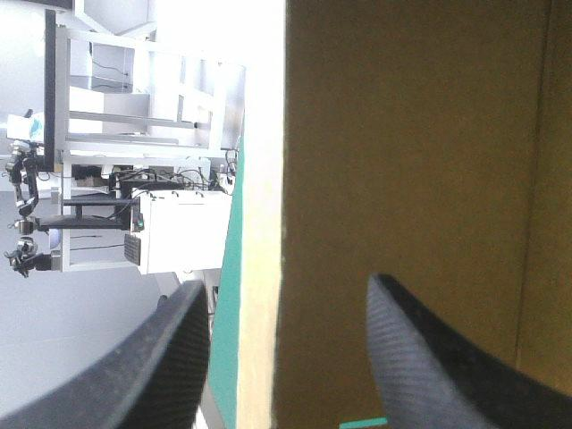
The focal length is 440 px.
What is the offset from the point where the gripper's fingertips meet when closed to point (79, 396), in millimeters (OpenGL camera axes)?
(-33, 0, 52)

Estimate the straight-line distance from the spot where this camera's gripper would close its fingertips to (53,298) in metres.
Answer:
4.121

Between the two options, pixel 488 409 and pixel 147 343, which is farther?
pixel 147 343

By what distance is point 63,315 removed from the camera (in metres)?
3.683

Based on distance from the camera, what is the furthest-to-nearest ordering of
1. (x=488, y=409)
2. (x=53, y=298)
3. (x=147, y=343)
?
(x=53, y=298) > (x=147, y=343) > (x=488, y=409)

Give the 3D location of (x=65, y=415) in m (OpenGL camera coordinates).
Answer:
(-0.030, -0.031, -0.062)

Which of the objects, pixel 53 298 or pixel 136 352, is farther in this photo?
pixel 53 298

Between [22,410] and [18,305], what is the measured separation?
4.173 m

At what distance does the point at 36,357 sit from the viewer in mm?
3443

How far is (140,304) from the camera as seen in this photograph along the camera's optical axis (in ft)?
12.944

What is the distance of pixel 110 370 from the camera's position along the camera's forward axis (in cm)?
7.6

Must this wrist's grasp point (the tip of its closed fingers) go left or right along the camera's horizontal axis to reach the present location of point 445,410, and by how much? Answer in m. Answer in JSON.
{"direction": "right", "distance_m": 0.023}

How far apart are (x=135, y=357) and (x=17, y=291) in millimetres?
4178

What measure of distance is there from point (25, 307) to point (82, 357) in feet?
2.010

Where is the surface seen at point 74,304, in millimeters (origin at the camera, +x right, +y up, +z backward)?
(-1747, -943, -3735)

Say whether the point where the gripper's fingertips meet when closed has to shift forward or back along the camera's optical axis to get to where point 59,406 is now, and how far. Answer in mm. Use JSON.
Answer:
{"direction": "back", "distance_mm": 55}

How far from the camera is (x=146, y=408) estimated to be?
71mm

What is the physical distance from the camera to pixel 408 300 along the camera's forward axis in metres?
0.099

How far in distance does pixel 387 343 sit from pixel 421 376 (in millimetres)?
20

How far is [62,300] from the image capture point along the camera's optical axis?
3.704 m

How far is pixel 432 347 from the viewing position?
0.080 m

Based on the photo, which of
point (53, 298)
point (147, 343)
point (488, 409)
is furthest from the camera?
point (53, 298)

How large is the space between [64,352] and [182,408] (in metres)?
4.047

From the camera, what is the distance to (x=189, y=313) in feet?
0.324

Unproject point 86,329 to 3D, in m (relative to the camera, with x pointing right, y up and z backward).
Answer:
(-1.648, -1.152, -3.732)

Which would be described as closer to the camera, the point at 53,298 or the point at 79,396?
the point at 79,396
